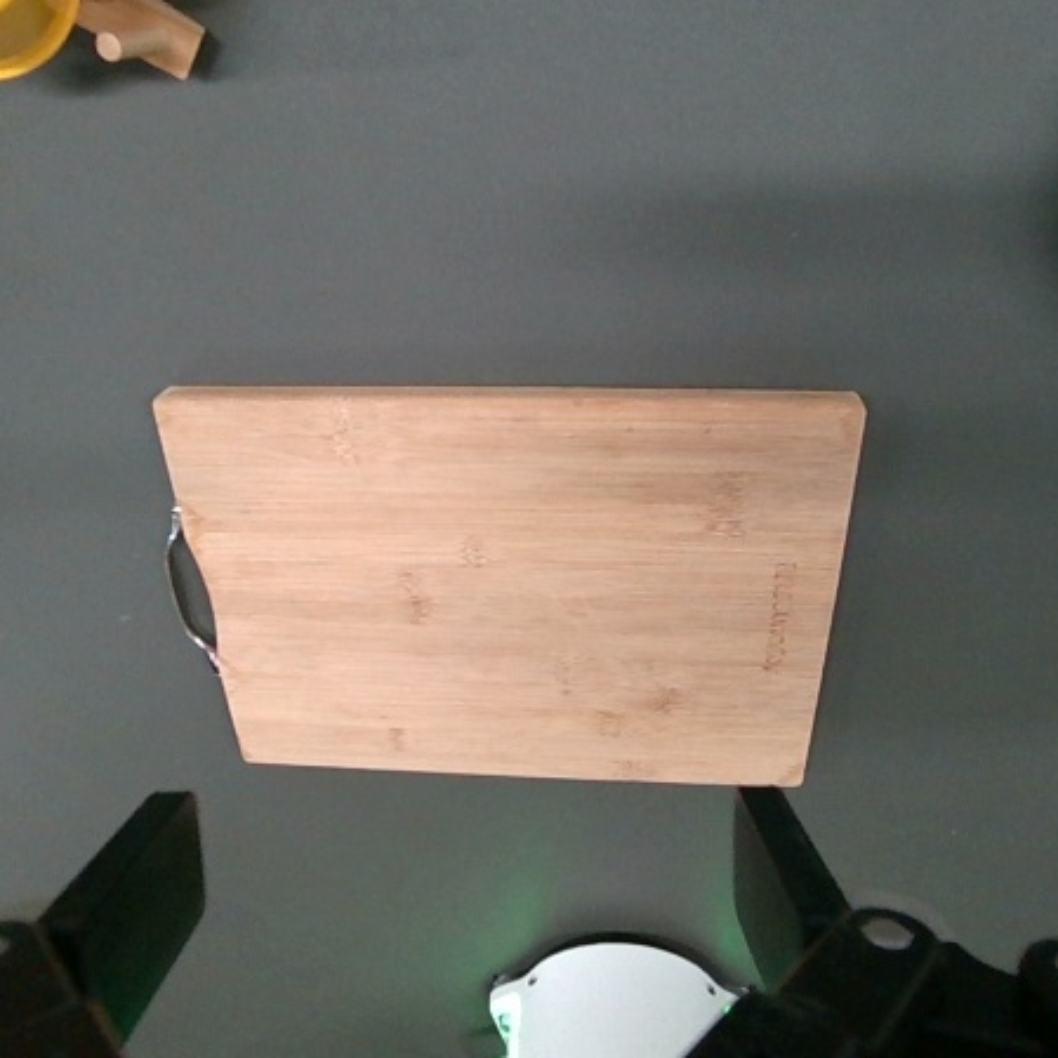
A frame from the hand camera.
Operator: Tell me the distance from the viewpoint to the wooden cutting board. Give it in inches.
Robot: 18.2
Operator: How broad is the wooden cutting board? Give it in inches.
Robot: 12.7
